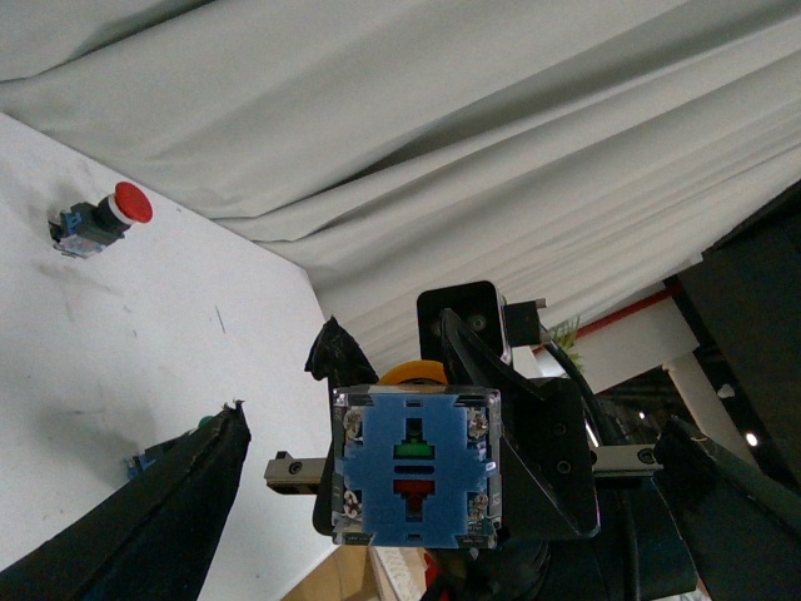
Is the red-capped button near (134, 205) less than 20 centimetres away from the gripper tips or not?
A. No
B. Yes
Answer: A.
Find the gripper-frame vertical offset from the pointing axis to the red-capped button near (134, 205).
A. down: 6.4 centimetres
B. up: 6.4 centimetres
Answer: A.
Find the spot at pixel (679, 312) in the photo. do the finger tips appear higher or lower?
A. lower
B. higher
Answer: A.
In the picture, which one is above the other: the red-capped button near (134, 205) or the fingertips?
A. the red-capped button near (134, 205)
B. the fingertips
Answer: A.
